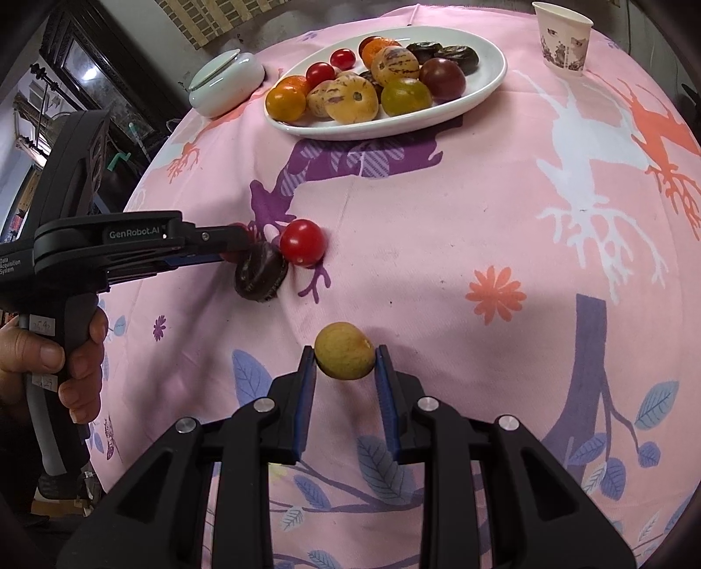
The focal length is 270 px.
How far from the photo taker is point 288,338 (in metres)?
0.165

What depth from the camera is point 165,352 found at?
0.206 metres

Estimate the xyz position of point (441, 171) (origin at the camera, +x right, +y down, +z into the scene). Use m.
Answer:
(0.065, -0.079, 0.165)

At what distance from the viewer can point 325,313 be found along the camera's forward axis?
0.530ft

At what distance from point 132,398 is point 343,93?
0.360 m

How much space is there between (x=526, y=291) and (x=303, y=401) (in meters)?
0.123

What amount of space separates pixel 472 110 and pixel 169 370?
1.159ft

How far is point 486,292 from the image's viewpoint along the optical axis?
0.132 m

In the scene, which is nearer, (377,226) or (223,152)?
(377,226)

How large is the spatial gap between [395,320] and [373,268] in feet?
0.114

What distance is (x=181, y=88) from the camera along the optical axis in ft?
3.049

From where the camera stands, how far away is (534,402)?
0.103 m

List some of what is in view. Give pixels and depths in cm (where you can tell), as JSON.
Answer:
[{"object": "dark fruit", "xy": [260, 278], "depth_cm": 16.1}, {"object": "small yellow-tan round fruit", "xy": [344, 359], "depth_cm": 10.9}, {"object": "white lidded jar", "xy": [225, 83], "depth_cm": 29.6}, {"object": "paper cup", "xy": [562, 39]}, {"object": "free tomato", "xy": [302, 243], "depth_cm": 16.2}, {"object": "white oval plate", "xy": [486, 74], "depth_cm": 16.8}]

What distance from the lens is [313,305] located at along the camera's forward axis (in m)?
0.166

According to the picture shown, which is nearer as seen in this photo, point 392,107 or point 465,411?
point 465,411

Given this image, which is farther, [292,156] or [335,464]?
[292,156]

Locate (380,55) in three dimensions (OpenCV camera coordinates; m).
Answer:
(0.027, -0.189, 0.159)

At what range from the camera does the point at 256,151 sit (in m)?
0.245
